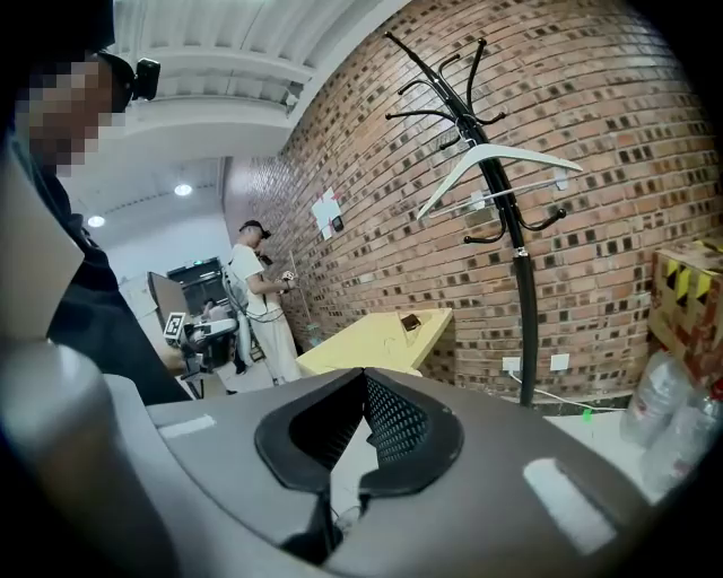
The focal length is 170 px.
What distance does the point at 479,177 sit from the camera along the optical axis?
0.522 metres

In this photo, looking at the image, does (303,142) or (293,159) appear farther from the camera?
(293,159)

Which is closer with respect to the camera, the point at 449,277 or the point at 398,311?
the point at 449,277

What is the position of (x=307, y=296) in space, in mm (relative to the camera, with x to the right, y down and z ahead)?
(-628, 121, 1804)

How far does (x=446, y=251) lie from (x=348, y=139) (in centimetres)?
87.0

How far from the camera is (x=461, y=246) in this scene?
66.7 cm

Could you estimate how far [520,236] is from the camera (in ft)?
1.091

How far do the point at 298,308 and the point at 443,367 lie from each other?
1.801 metres

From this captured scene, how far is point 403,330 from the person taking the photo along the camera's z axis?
2.422 feet

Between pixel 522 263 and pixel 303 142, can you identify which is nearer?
pixel 522 263

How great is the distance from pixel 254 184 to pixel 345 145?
2020mm

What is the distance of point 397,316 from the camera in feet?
3.088

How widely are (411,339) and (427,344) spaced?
73 mm

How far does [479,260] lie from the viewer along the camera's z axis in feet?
2.073

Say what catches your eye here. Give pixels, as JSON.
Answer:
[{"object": "hanger", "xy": [486, 150]}]

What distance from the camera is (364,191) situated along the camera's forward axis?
90.1 centimetres

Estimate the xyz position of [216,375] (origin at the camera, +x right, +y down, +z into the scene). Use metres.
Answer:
(-2.180, 1.322, 1.845)

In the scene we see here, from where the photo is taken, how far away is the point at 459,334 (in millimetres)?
793
